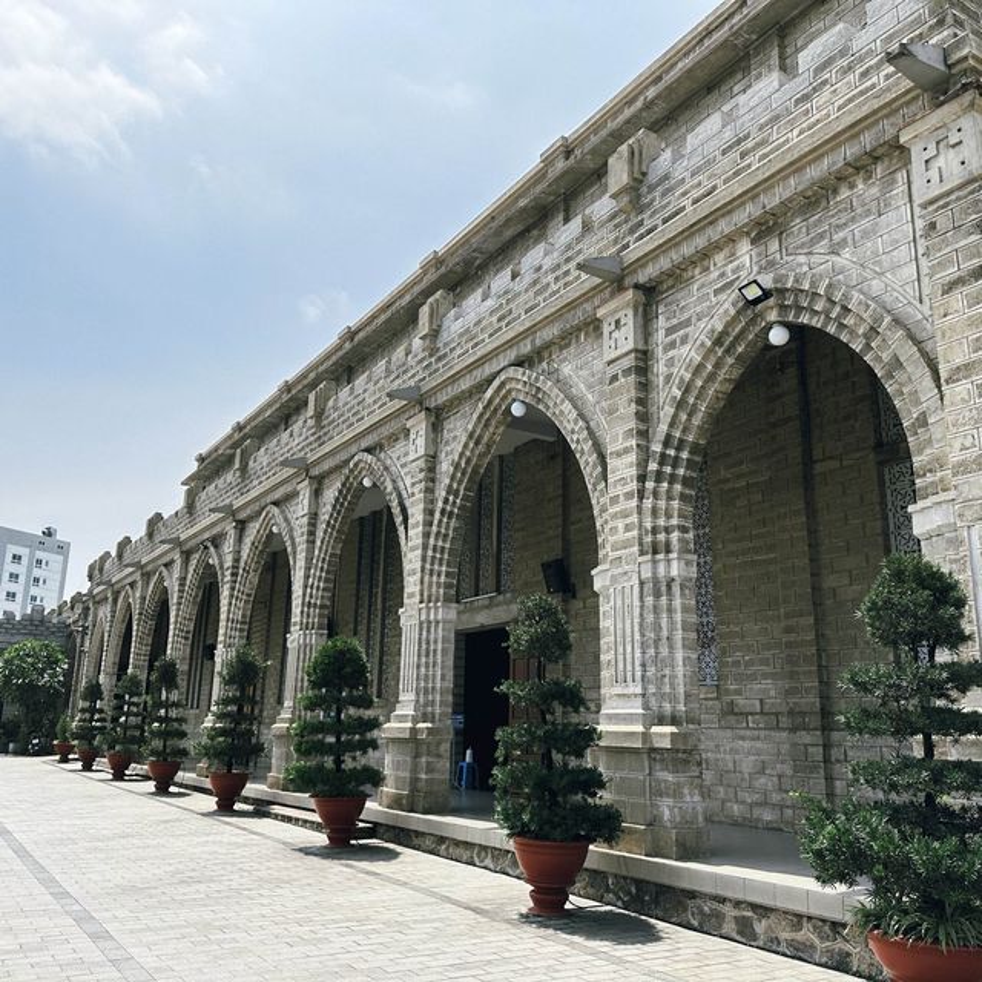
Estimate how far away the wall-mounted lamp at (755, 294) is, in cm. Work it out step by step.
Endpoints: (746, 303), (769, 288)
Real span ≈ 21.0 cm
Apparent span = √((769 - 746)² + (303 - 288)²) = 27 px
Focal length ≈ 890 px
Depth = focal length · real span / apparent span = 890 · 21.0 / 27 = 692.2 cm
